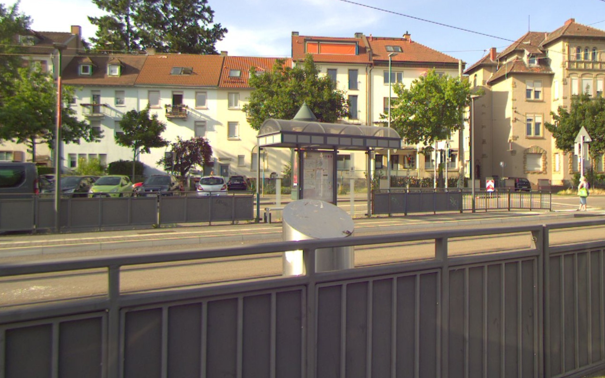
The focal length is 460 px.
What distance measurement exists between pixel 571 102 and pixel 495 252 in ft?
122

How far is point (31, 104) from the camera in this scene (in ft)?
77.3

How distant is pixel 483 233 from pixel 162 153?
3395 centimetres

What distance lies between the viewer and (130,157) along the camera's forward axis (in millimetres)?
43604

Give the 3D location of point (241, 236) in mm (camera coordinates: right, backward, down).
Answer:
(-1402, -10952, 1058)

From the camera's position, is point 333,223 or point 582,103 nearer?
point 333,223

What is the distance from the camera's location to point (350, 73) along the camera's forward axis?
156ft

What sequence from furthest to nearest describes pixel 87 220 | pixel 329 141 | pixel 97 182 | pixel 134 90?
1. pixel 134 90
2. pixel 97 182
3. pixel 329 141
4. pixel 87 220

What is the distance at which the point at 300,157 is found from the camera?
14.9 m

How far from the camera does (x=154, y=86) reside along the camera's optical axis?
4671cm

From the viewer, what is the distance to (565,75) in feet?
152

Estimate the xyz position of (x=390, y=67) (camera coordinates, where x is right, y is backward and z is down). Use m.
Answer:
(9.36, -47.71, -12.35)

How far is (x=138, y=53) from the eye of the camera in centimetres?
5071

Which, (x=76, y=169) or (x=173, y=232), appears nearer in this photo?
(x=173, y=232)

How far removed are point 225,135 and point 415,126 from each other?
19342 millimetres

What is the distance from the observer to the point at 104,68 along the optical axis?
4767 centimetres

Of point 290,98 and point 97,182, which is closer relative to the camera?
point 97,182

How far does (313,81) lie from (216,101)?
617 inches

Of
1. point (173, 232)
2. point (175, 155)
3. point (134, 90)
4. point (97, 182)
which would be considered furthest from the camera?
point (134, 90)

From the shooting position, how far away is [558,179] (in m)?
46.8

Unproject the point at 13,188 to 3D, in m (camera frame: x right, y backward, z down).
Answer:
(-7.67, -12.82, -0.04)

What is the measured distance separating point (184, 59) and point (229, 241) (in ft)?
142

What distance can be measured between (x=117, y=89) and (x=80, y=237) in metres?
40.6
